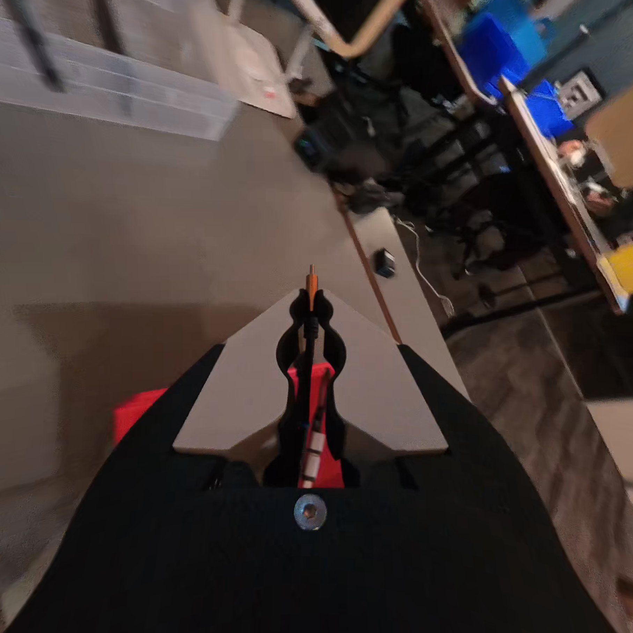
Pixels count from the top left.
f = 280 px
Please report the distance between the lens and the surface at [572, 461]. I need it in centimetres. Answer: Roughly 252.9 cm.
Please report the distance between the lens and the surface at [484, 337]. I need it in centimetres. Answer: Roughly 232.0 cm.
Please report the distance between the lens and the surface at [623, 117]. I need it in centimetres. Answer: Roughly 111.0 cm.
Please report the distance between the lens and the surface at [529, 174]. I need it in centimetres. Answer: Roughly 137.3 cm.
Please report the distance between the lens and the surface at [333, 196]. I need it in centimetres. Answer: Roughly 61.9 cm.
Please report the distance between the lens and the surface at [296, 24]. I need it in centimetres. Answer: Roughly 75.0 cm.
